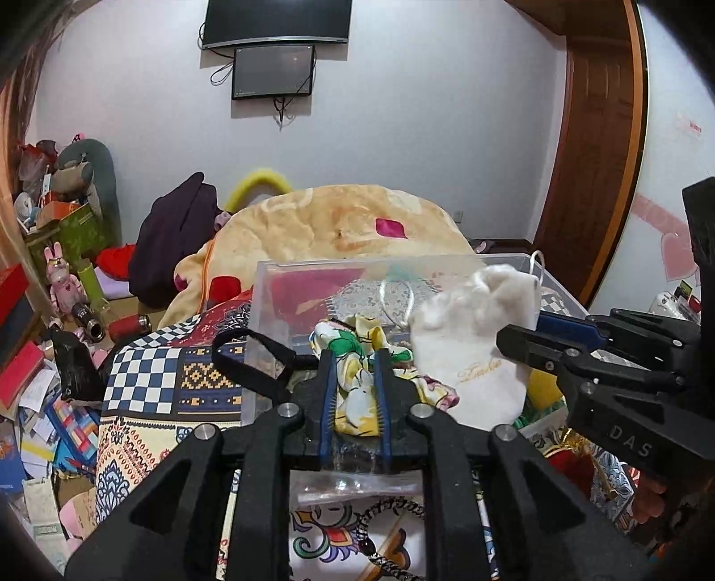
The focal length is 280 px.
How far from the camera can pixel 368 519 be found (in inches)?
4.77

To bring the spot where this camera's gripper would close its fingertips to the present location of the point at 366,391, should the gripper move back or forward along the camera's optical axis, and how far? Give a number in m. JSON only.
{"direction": "back", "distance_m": 0.027}

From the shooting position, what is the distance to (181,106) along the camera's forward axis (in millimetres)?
955

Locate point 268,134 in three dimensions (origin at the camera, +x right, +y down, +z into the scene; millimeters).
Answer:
(-462, -795, 1208)

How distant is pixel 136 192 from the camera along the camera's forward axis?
110.2 centimetres

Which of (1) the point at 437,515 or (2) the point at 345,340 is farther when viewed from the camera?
(2) the point at 345,340

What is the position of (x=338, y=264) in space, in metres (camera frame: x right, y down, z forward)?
(-0.015, -0.018, 0.206)

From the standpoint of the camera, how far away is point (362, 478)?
84mm

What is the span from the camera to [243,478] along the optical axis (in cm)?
4.8

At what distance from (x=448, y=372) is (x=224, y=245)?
2.067 feet

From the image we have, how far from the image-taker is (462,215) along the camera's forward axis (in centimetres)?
182.0

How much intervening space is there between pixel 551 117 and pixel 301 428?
256.1 cm

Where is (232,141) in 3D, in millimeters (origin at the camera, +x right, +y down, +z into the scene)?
(-651, -762, 1165)

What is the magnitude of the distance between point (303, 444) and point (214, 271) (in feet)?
1.874

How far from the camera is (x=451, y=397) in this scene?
10.4cm

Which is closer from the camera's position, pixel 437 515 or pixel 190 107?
pixel 437 515

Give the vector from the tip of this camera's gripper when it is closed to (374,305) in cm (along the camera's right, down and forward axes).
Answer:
(1.4, -2.1, 9.9)

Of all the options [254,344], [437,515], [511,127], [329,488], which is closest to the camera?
[437,515]

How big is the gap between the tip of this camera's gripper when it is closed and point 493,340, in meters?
0.079

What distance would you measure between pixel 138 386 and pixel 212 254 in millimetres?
480

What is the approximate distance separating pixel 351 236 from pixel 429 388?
592mm

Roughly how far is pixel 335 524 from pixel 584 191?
2.323 m

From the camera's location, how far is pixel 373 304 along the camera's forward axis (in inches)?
9.02

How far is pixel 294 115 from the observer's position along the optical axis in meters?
1.185

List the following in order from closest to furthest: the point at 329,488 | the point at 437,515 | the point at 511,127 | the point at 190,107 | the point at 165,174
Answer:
the point at 437,515
the point at 329,488
the point at 190,107
the point at 165,174
the point at 511,127

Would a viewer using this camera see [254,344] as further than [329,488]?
Yes

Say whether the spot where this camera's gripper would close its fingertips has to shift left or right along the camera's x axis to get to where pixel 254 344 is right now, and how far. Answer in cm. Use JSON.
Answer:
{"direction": "left", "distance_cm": 5.3}
